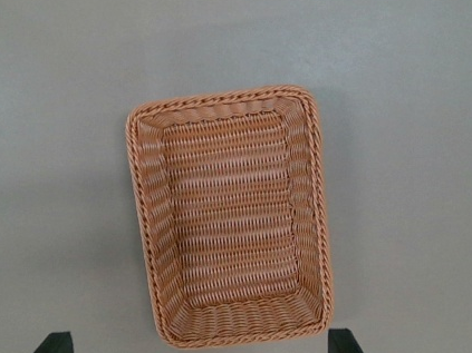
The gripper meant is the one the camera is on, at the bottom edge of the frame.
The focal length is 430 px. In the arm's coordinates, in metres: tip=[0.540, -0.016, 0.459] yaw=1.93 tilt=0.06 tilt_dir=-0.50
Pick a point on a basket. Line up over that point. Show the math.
Basket: pixel (225, 165)
Spot straight below the gripper: (234, 173)
Offset right in the image ~ -0.012 m
Offset up in the image ~ 0.012 m
Image right, in the arm's axes = (cos(yaw), sin(yaw)) = (cos(1.93), sin(1.93)) = (-0.352, 0.936)
Image up, in the arm's axes = (-sin(yaw), cos(yaw)) = (-0.936, -0.352)
Move = offset right * image right + offset up * image up = -0.012 * (-0.352, 0.936) + 0.012 * (-0.936, -0.352) = (-0.007, -0.015) m
Target = tip + move = (0.540, -0.016) + (-0.007, -0.015) = (0.533, -0.031) m
Length of the move = sqrt((-0.007)**2 + (-0.015)**2) = 0.017 m
Already lined up (within 0.02 m)? 0.017 < 0.02, so yes
